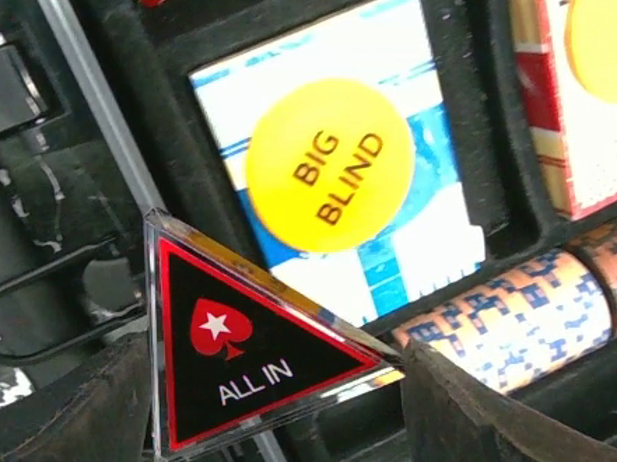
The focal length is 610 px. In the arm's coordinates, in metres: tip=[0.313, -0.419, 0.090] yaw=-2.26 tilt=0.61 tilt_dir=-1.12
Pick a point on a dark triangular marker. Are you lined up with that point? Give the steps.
Dark triangular marker: pixel (259, 359)
Going straight down, the gripper lands at: (274, 352)
Gap right in the picture ≈ -0.004 m
Gap up in the picture ≈ 0.000 m
Picture right, in the arm's axes = (cos(yaw), sin(yaw)) = (cos(-2.26), sin(-2.26)) = (-0.636, -0.772)
Picture up, in the arm's axes = (-sin(yaw), cos(yaw)) = (0.772, -0.636)
Move = gap right * picture right + gap up * picture up = -0.004 * (-0.636, -0.772) + 0.000 * (0.772, -0.636) = (0.003, 0.003) m
Target = tip + move = (0.313, -0.419) + (0.003, 0.003) = (0.316, -0.416) m
Distance to move = sqrt(0.003^2 + 0.003^2) = 0.004 m
Lined up (within 0.02 m)? 0.004 < 0.02, so yes
